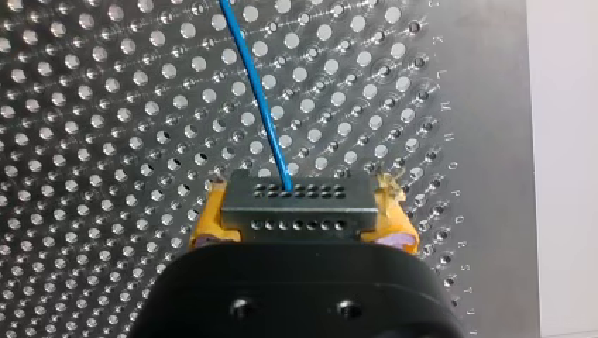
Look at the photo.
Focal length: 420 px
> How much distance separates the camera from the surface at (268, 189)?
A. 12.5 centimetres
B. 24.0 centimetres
A
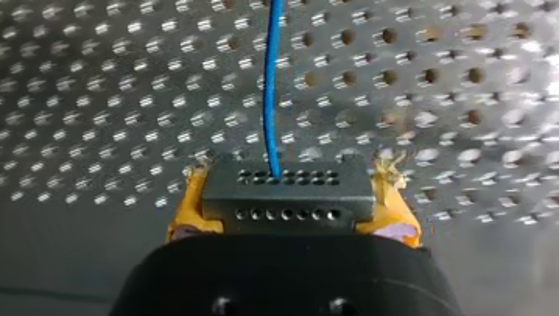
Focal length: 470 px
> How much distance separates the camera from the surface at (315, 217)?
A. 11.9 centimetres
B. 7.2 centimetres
A
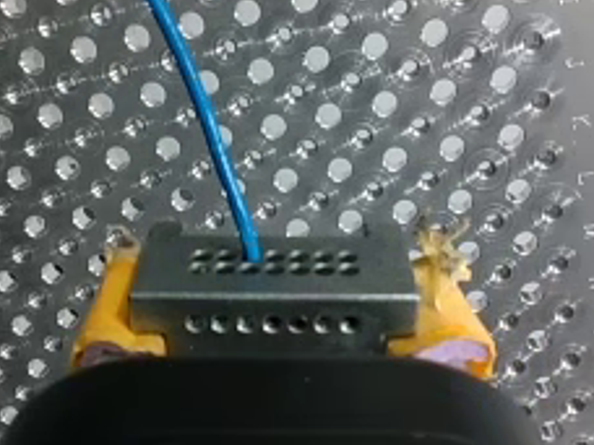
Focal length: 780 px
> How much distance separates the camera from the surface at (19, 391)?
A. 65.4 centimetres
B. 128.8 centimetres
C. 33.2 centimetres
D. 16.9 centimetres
C
